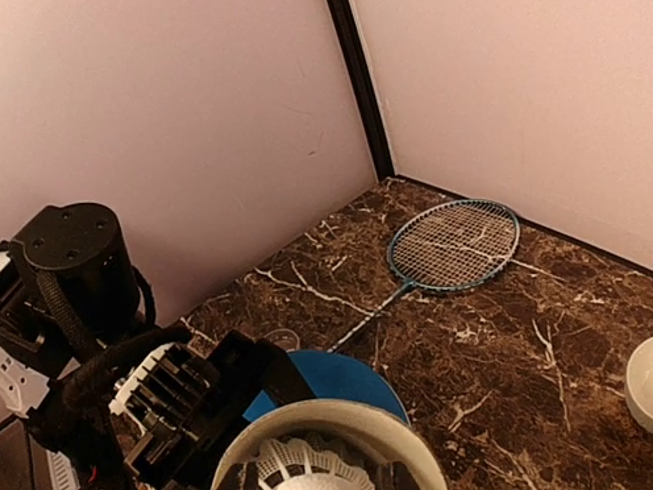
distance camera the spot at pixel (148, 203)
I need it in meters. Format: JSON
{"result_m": 0.715}

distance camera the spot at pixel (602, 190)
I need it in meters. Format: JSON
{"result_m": 0.576}

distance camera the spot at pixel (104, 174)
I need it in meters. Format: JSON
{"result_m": 0.653}

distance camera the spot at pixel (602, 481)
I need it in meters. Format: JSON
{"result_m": 0.355}

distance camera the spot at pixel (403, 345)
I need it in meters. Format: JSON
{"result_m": 0.583}

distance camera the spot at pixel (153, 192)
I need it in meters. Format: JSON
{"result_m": 0.715}

